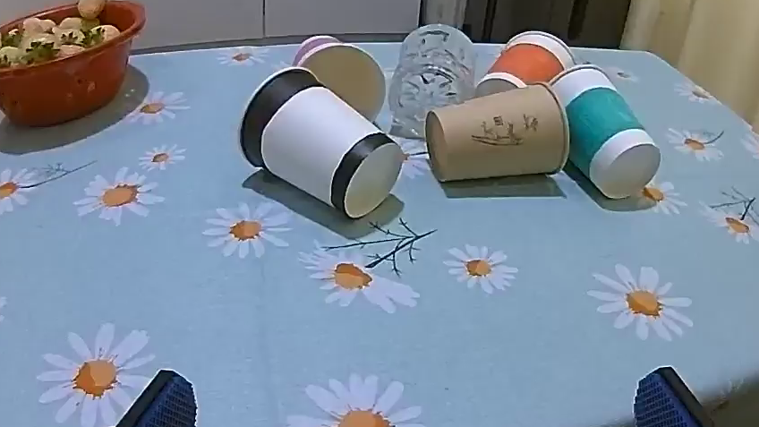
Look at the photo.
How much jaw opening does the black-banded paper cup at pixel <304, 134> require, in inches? The black-banded paper cup at pixel <304, 134>: about 2.4 inches.
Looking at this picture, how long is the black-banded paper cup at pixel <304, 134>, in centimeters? Somewhere around 10.9 centimeters.
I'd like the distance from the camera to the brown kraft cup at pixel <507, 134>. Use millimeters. 370 millimeters from the camera.
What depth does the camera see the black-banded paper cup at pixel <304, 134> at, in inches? Depth: 13.0 inches.
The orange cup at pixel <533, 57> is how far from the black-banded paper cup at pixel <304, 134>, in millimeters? Around 229 millimeters, point to point.
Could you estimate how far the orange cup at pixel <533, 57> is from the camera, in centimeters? The camera is 45.7 centimeters from the orange cup at pixel <533, 57>.
